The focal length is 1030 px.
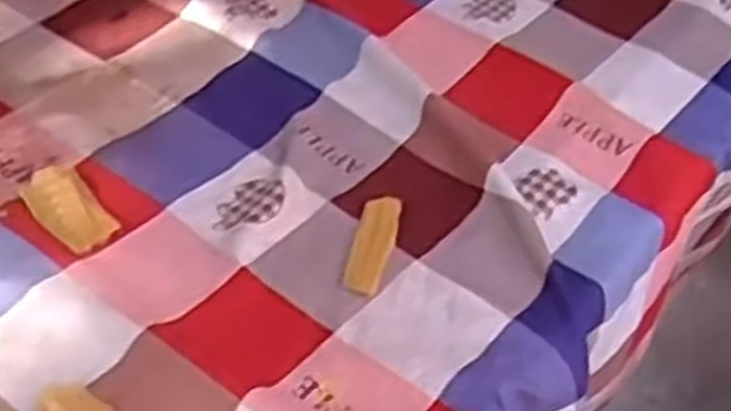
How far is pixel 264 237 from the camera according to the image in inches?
25.31

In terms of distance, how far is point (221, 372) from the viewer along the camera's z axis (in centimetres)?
57.7

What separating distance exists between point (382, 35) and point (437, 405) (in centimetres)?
31.9

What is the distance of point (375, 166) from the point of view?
68.9cm

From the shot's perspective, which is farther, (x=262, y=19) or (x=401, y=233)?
(x=262, y=19)

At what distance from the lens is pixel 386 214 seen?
0.65 m

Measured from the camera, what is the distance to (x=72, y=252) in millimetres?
633

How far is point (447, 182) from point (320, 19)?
18.1 centimetres

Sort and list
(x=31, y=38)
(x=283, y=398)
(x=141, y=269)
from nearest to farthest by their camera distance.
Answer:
1. (x=283, y=398)
2. (x=141, y=269)
3. (x=31, y=38)

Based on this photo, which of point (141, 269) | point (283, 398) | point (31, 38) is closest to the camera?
point (283, 398)

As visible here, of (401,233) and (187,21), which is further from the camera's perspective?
(187,21)

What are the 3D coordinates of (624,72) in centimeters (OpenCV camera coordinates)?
(19.1, -9.8, 75.4)

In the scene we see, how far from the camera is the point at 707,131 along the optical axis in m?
0.72

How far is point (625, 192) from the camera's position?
67.4 cm

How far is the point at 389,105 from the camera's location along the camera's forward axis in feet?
2.38

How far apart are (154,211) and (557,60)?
31.8cm

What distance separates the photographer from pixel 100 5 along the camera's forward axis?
2.631 ft

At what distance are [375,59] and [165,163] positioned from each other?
0.17 metres

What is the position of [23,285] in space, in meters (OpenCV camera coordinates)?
(-0.198, 0.046, 0.616)

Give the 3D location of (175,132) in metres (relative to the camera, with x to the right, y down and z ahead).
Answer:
(-0.127, -0.049, 0.706)

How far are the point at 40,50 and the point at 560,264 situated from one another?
40.6cm

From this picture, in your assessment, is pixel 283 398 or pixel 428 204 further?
pixel 428 204

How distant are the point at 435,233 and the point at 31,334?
242 millimetres
